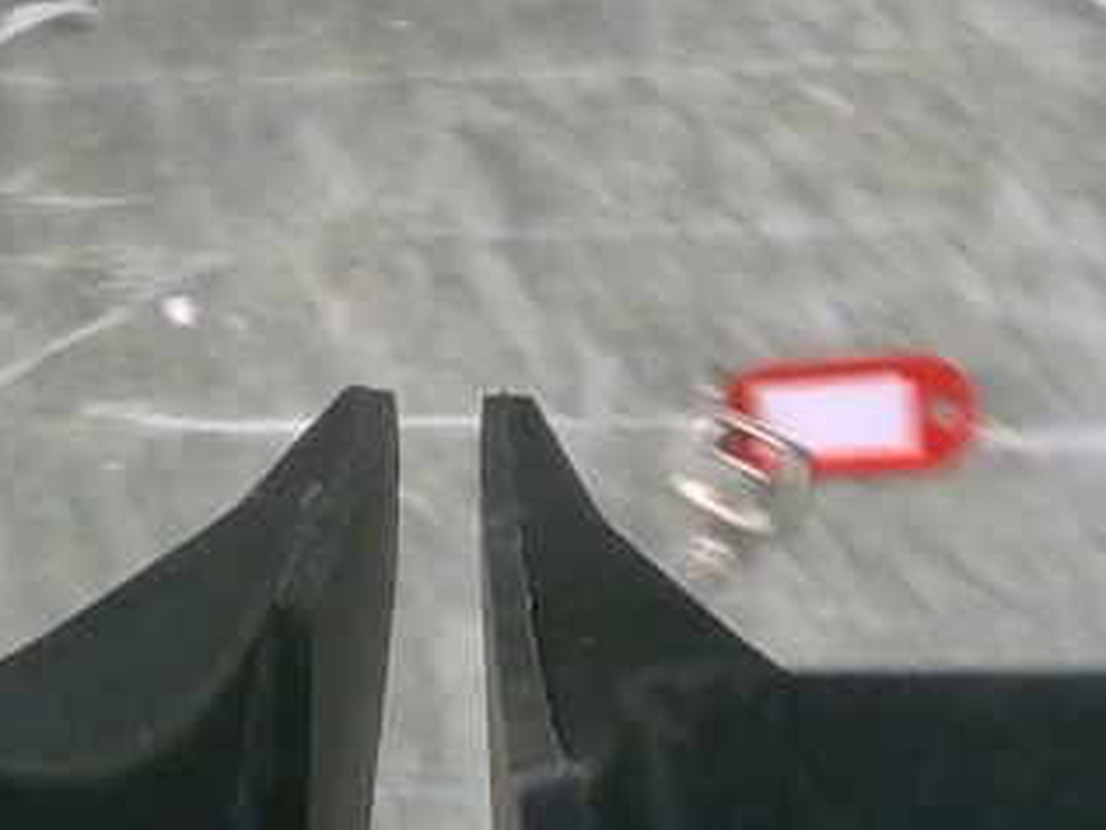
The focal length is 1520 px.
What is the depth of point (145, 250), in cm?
35.3
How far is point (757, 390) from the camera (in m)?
0.302
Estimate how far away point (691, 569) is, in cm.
30.1
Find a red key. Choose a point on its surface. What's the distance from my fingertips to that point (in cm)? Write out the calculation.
Where the fingertips would meet: pixel (430, 429), depth ≈ 14.9 cm
Red key: pixel (880, 411), depth ≈ 29.4 cm
Forward = object depth − fingertip depth = 29.4 − 14.9 = 14.5 cm
Right of the fingertips ≈ 8.1 cm
Down from the fingertips ≈ 1.5 cm
Total distance = √(forward² + right² + down²) = √(14.5² + 8.1² + 1.5²) = 16.7 cm
